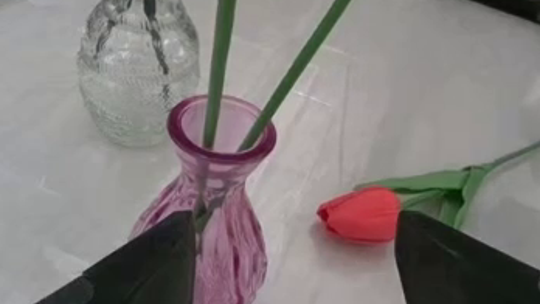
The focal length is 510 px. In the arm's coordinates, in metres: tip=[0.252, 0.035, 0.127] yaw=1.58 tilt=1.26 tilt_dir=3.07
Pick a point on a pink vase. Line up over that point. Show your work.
Pink vase: at (214, 222)
Where the gripper would land: below the image
Gap right in the image: about -0.011 m
Gap up in the image: about 0.056 m
Image right, in the arm's axes = (cos(yaw), sin(yaw)) = (cos(1.58), sin(1.58)) = (-0.009, 1.000)
Image up, in the arm's axes = (-sin(yaw), cos(yaw)) = (-1.000, -0.009)
Move = gap right * image right + gap up * image up = -0.011 * (-0.009, 1.000) + 0.056 * (-1.000, -0.009) = (-0.056, -0.012) m
Goal = tip + move = (0.252, 0.035) + (-0.056, -0.012) = (0.196, 0.023) m
Distance to move = sqrt((-0.056)^2 + (-0.012)^2) = 0.057 m
Lined up to begin with (within 0.02 m)? 0.057 >= 0.02, so no
